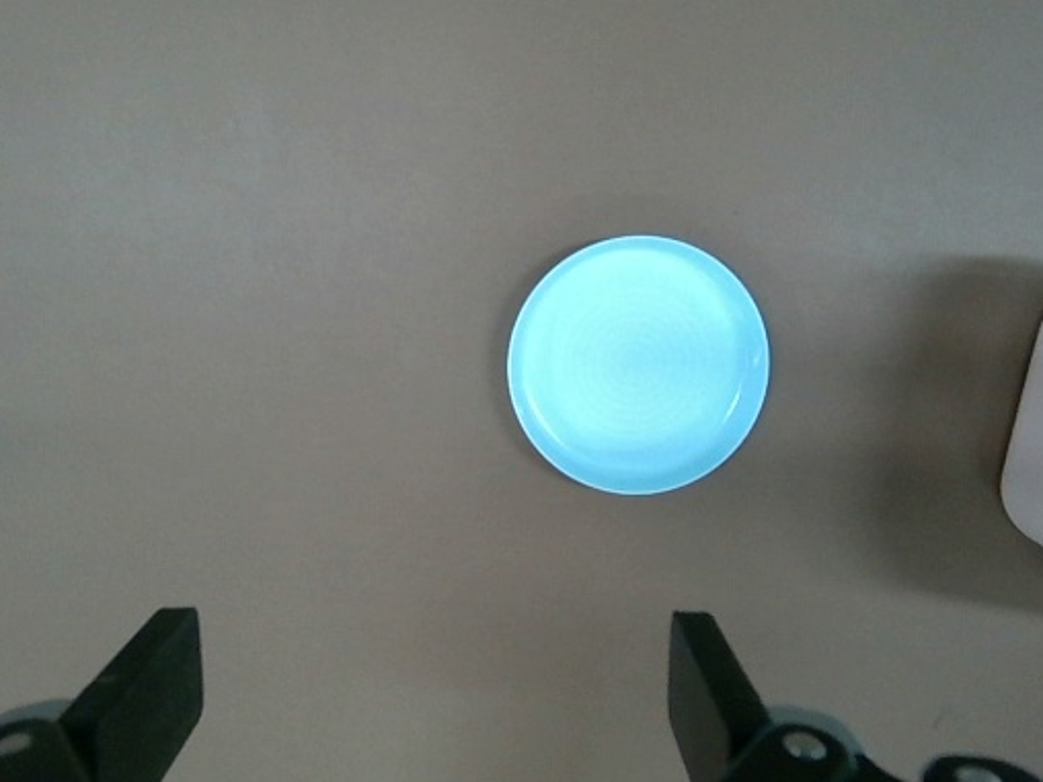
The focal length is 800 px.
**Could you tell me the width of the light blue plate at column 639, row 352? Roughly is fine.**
7 in.

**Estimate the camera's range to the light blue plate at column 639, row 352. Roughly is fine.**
23 in.

